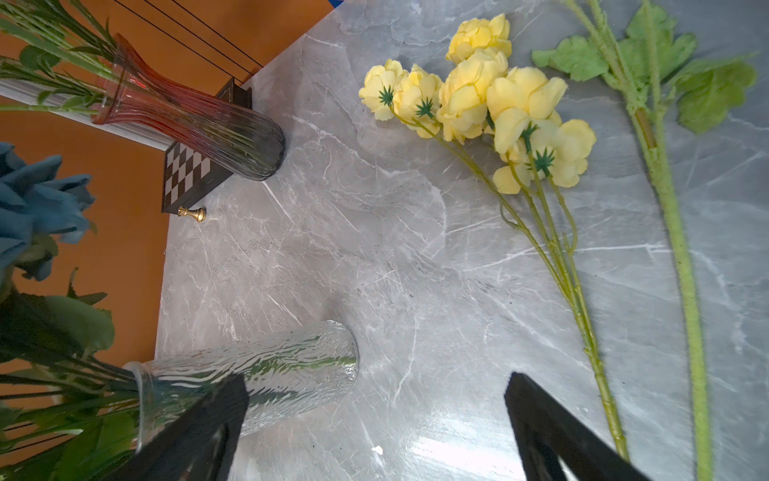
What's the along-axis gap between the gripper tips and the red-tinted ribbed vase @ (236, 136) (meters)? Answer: 0.358 meters or so.
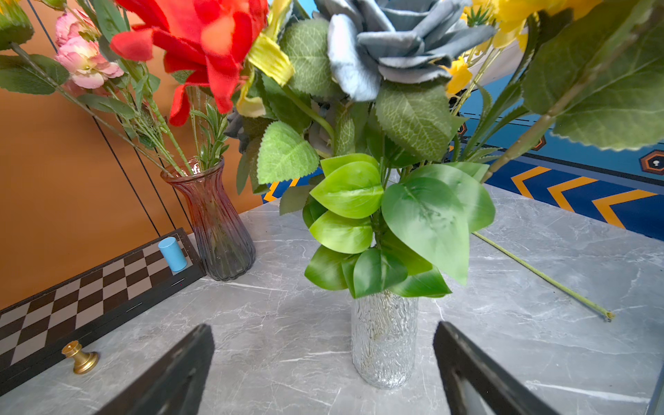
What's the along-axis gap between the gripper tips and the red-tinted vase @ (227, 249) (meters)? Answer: 0.294 meters or so.
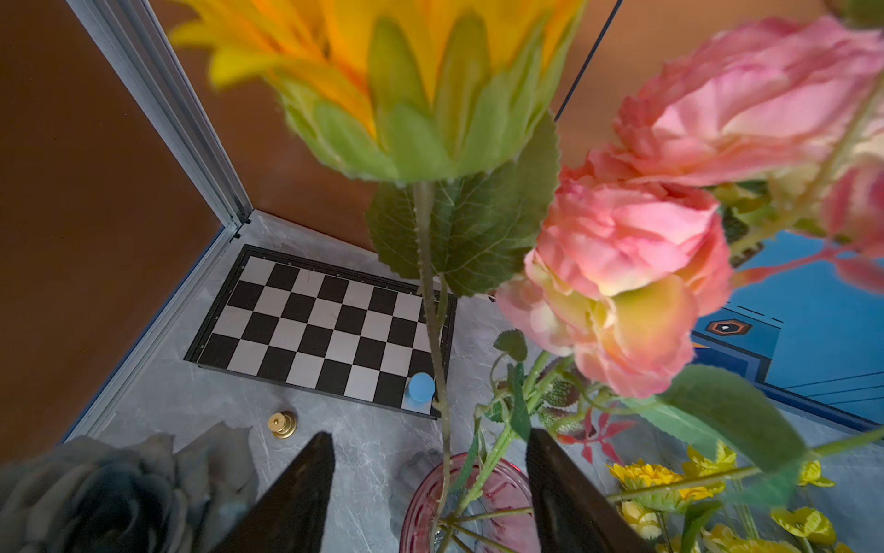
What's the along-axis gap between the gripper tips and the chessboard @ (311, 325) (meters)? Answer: 0.271 meters or so.
